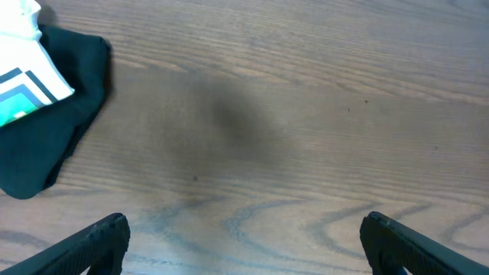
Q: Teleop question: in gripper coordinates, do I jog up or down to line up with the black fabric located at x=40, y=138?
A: down
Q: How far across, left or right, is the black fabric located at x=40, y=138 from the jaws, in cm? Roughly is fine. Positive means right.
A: -23
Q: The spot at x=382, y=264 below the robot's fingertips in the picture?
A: yes
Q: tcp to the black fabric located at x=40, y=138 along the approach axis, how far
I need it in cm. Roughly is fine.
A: 17
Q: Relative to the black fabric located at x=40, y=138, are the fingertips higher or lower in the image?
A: lower
